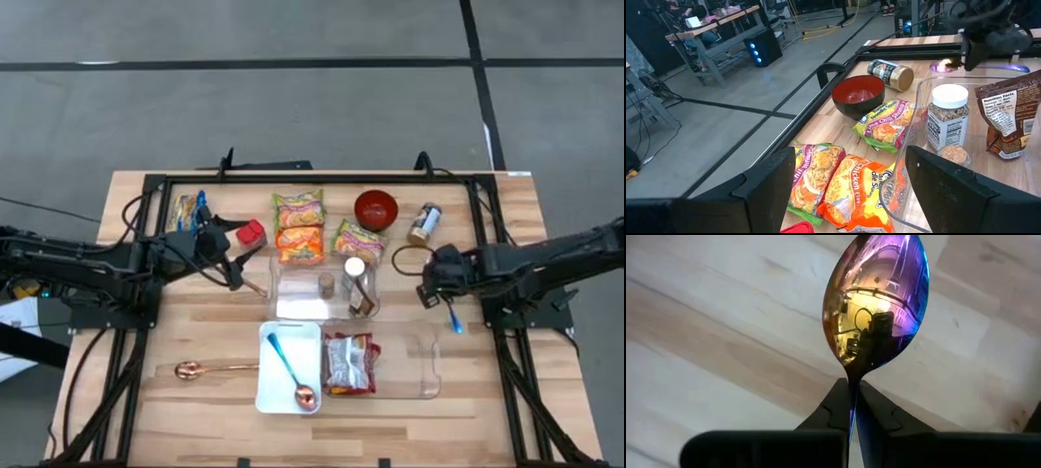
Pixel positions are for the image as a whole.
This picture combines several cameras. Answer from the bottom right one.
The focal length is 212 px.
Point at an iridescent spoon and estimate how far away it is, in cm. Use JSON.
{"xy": [879, 302], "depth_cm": 8.8}
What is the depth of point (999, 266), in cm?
14.0
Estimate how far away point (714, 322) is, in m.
0.14
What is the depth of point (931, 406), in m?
0.15
